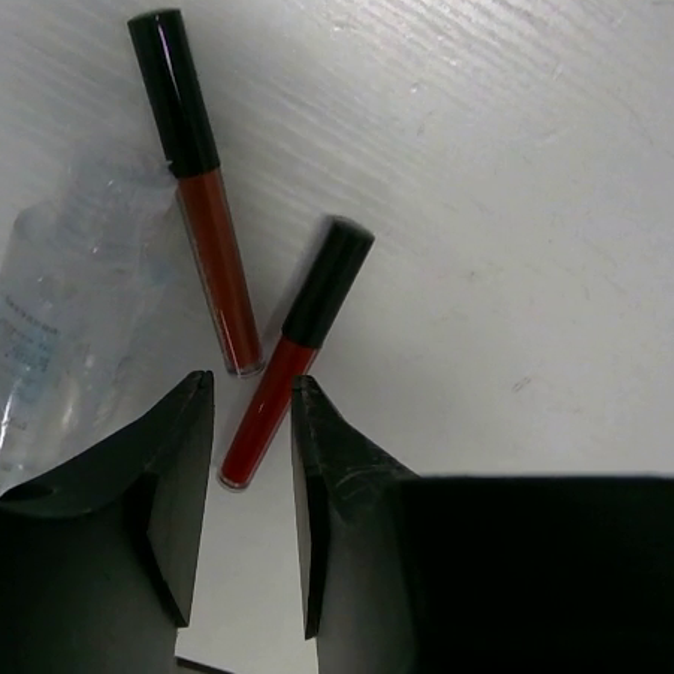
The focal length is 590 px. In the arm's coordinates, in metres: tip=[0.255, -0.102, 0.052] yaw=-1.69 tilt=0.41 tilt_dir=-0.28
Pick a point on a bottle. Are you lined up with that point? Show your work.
Bottle: at (75, 292)
Going straight down, the gripper lands at: (246, 329)
Offset right in the image ≈ -0.041 m
Offset up in the image ≈ 0.025 m
Image right, in the arm's axes = (cos(yaw), sin(yaw)) = (cos(-1.69), sin(-1.69)) = (-0.119, -0.993)
Image up, in the arm's axes = (-sin(yaw), cos(yaw)) = (0.993, -0.119)
Move = offset right * image right + offset up * image up = -0.041 * (-0.119, -0.993) + 0.025 * (0.993, -0.119) = (0.030, 0.038) m
Goal = tip + move = (0.255, -0.102) + (0.030, 0.038) = (0.285, -0.064) m
Length of the move = sqrt(0.030^2 + 0.038^2) = 0.048 m
Lined up (within 0.02 m)? 0.048 >= 0.02, so no
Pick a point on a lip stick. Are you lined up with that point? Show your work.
Lip stick: at (157, 32)
Going straight down, the gripper lands at: (246, 329)
Offset right in the image ≈ -0.019 m
Offset up in the image ≈ 0.080 m
Image right, in the arm's axes = (cos(yaw), sin(yaw)) = (cos(-1.69), sin(-1.69)) = (-0.119, -0.993)
Image up, in the arm's axes = (-sin(yaw), cos(yaw)) = (0.993, -0.119)
Move = offset right * image right + offset up * image up = -0.019 * (-0.119, -0.993) + 0.080 * (0.993, -0.119) = (0.082, 0.009) m
Goal = tip + move = (0.255, -0.102) + (0.082, 0.009) = (0.337, -0.093) m
Length of the move = sqrt(0.082^2 + 0.009^2) = 0.082 m
Lined up (within 0.02 m)? 0.082 >= 0.02, so no
